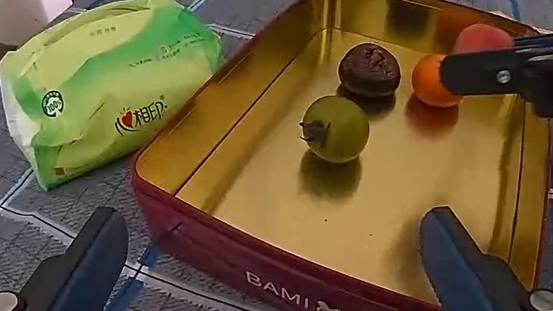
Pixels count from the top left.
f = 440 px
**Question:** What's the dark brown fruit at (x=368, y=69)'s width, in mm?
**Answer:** About 42 mm.

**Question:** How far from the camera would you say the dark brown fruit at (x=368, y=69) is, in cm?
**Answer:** About 28.1 cm.

